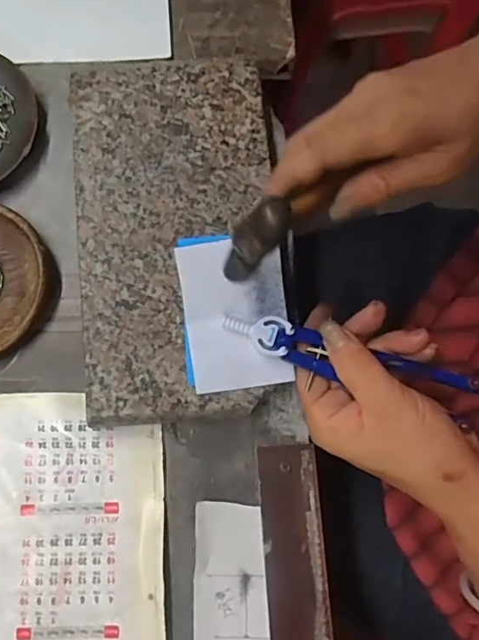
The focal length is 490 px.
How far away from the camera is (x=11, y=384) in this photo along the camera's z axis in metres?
0.309

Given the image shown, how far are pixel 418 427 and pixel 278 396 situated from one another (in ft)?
0.294

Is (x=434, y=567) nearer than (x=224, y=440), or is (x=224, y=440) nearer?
(x=224, y=440)

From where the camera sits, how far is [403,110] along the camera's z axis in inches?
9.30

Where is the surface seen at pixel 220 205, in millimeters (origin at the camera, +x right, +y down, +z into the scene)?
(-14, -76, 330)

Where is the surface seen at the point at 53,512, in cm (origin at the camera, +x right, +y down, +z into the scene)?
(-11.9, 12.2, 29.8)

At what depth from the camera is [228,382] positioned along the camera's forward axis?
30.5 cm

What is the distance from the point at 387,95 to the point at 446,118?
2.9 centimetres

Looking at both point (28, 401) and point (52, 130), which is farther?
point (52, 130)

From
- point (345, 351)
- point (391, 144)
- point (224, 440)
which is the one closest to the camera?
point (391, 144)

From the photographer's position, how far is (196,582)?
0.297 meters

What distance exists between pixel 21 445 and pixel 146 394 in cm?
8.9

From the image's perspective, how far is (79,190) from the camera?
32.0 cm

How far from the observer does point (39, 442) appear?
30.2cm

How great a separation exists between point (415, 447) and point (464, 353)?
0.103 metres

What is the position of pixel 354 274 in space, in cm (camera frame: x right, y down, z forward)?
(10.0, -4.0, 46.0)

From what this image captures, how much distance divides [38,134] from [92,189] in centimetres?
7.1

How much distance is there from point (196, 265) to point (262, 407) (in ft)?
0.338

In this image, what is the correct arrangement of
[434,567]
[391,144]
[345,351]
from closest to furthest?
[391,144]
[345,351]
[434,567]

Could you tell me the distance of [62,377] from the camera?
1.034ft

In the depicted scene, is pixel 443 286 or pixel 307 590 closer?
pixel 307 590

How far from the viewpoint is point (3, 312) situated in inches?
12.30

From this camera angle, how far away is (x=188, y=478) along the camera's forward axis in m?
0.314
